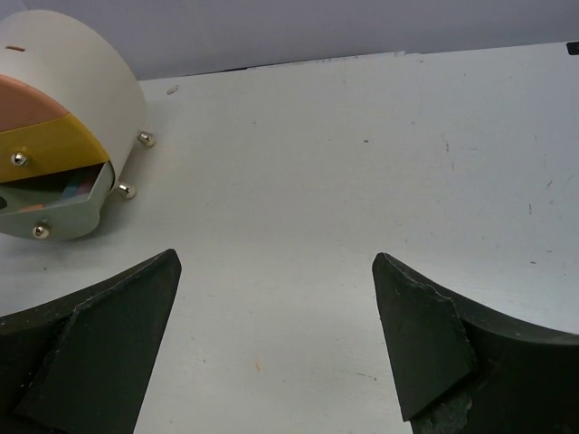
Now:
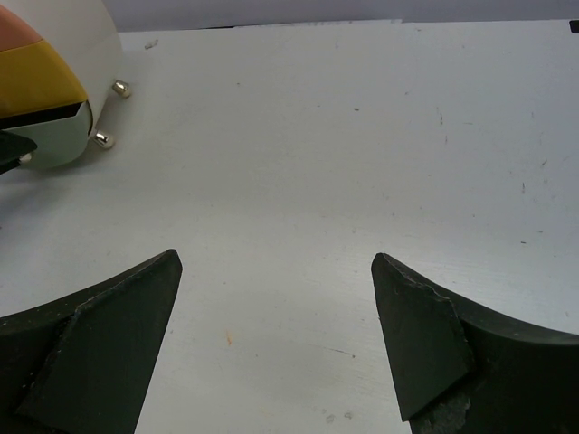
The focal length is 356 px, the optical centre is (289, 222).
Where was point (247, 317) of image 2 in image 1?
[273, 345]
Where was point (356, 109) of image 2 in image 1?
[366, 141]
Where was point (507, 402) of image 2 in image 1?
on the gripper
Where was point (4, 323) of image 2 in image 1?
on the gripper
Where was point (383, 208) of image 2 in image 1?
[396, 235]
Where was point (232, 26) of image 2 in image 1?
[245, 67]
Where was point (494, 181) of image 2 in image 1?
[501, 204]
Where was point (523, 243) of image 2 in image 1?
[533, 263]
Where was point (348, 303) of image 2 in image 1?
[368, 328]
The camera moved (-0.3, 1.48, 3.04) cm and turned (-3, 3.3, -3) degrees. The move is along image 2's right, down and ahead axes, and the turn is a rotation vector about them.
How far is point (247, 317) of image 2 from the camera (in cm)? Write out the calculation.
Same point in image 1: (273, 345)
Lens distortion: small
With the camera's turn undone = (273, 345) rotated by (3, -3.3, 3) degrees = (247, 323)
Shift in y = 323 - 317 = 6 px, too small to triangulate
Depth by eye ≈ 35.7 cm
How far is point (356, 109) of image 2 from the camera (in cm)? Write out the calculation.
Same point in image 1: (366, 141)
Lens distortion: small
With the camera's turn undone = (366, 141) rotated by (3, -3.3, 3) degrees = (350, 126)
Shift in y = 126 - 109 = 17 px
Pixels from centre = 126 - 222 = -96 px
Depth = (focal length × move down - pixels from centre × move ahead) / shift = (356 × 1.48 - (-96) × 3.04) / 17 = (526.88 - (-291.84)) / 17 = 818.72 / 17 = 48.2 cm
